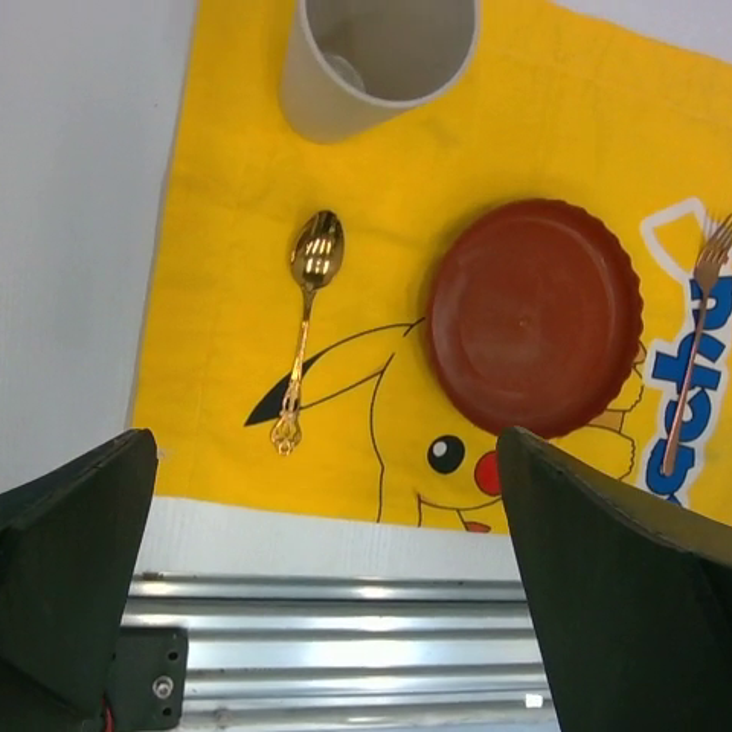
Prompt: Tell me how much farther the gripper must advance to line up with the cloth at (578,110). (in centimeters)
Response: Roughly 34.4 centimeters.

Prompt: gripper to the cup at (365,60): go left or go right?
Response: Right, judging by the image.

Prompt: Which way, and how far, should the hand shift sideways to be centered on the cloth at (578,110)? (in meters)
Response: It's 0.186 meters right.

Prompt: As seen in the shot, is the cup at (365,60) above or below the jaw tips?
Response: The cup at (365,60) appears above the jaw tips in the shot.

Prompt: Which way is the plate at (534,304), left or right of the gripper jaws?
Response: I'm going with right.

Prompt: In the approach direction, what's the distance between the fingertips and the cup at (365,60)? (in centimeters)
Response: Around 31.1 centimeters to go.

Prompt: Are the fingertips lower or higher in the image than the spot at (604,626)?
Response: In the image, the fingertips appear higher than the spot at (604,626).

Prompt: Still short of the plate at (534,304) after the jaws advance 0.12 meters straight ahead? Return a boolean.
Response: true

